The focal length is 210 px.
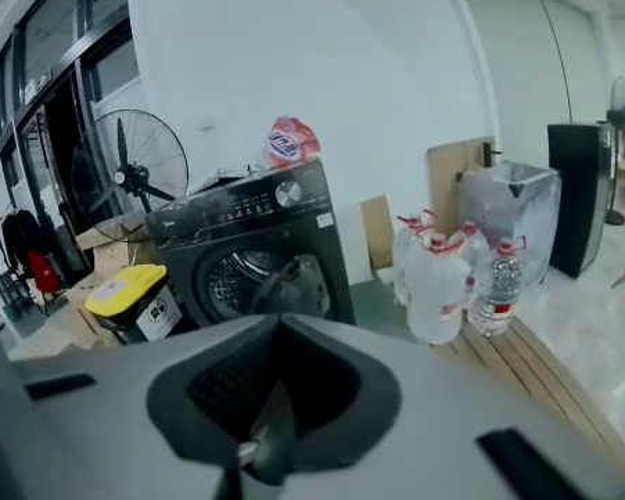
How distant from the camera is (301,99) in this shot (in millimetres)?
1048

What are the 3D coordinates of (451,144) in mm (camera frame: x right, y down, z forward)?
(971, -666, 1212)

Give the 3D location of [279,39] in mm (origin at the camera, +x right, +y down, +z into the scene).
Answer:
(-152, -1248, 860)

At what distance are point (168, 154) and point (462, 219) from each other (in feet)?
6.54

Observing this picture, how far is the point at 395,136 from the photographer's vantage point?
1.19m

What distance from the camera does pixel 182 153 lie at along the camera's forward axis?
3.034ft

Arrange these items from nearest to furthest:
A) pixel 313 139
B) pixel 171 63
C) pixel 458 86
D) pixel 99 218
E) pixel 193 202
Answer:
1. pixel 193 202
2. pixel 313 139
3. pixel 171 63
4. pixel 458 86
5. pixel 99 218

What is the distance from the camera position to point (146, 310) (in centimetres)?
78.6

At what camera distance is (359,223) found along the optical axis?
124.9cm

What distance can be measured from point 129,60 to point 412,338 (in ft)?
9.96

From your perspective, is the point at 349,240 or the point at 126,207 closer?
the point at 349,240

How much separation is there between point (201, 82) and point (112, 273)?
150.7 centimetres

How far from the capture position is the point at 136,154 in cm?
87.9

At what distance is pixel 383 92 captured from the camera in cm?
106.0

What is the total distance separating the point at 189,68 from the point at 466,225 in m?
1.94

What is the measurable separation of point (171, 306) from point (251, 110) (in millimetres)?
1229

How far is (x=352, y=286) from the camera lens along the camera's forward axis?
1430mm

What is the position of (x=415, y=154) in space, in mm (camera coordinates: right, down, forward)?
(694, -598, 1244)

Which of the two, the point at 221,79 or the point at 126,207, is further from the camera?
the point at 126,207

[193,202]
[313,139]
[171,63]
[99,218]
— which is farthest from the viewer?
[99,218]

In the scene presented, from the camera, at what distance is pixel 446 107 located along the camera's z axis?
1.12 meters

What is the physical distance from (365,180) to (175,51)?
1547 millimetres
